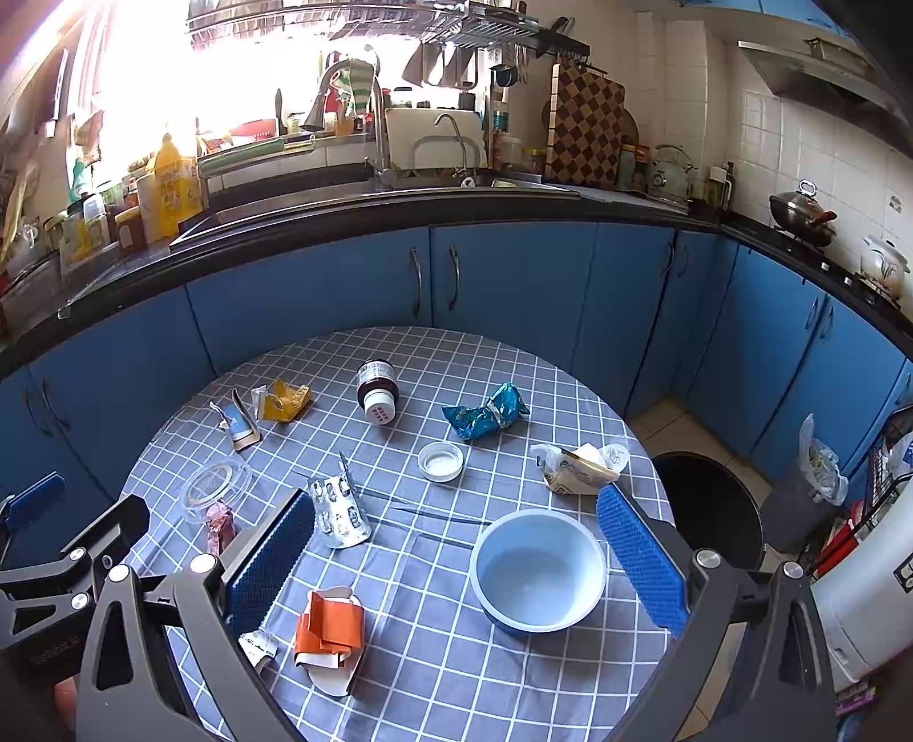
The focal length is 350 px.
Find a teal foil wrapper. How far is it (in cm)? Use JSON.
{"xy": [499, 413], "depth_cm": 34.0}
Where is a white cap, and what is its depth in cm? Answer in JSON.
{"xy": [378, 400], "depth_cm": 33.6}
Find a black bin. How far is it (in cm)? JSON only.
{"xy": [714, 511], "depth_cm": 39.9}
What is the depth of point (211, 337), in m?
0.421
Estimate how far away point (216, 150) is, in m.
0.533
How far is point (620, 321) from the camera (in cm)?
85.5
